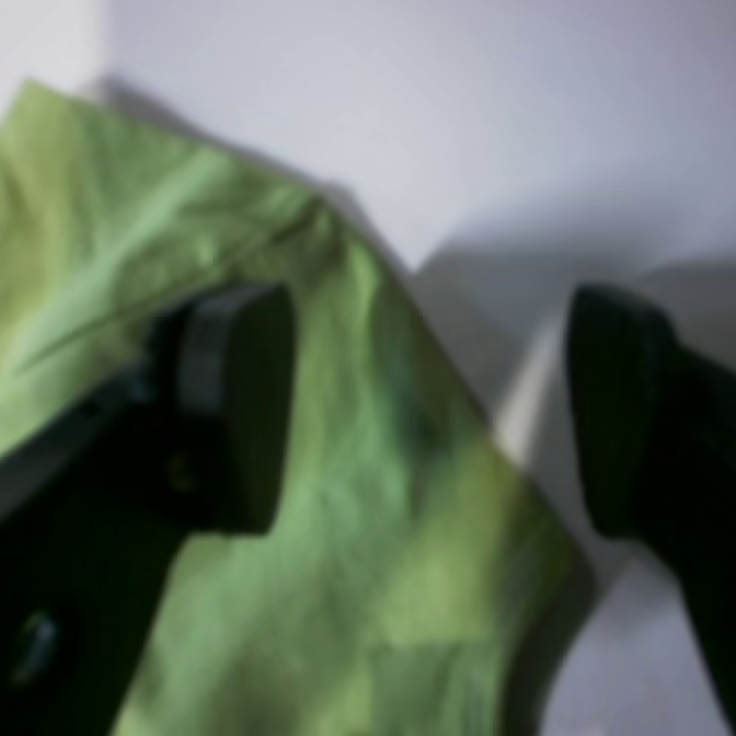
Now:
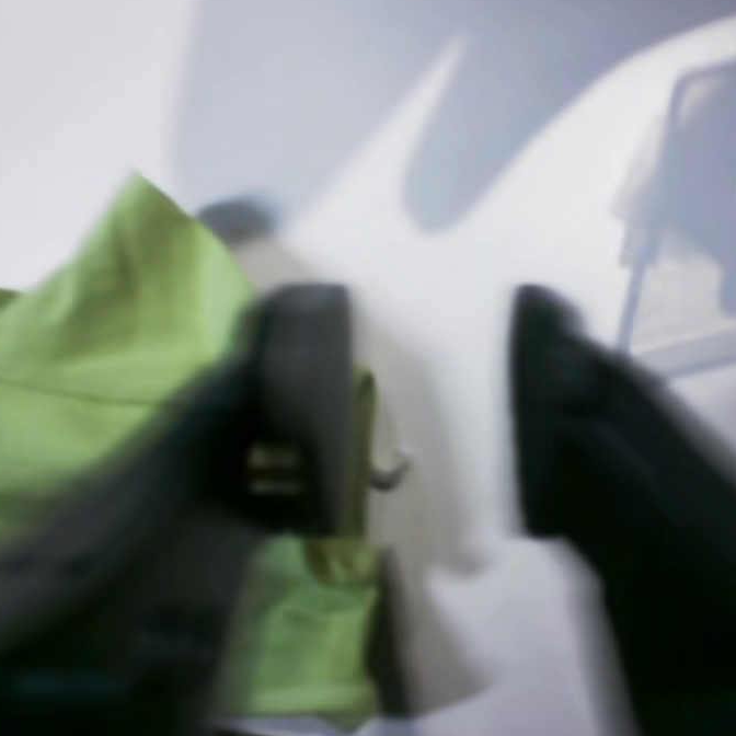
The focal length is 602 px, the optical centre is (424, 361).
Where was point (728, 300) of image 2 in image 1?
out of view
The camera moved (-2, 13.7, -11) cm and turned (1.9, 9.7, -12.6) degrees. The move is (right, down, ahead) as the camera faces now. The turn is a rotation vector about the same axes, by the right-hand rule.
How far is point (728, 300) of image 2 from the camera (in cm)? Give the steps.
In image 1: out of view, so can't triangulate
Depth by eye ≈ 23.2 cm
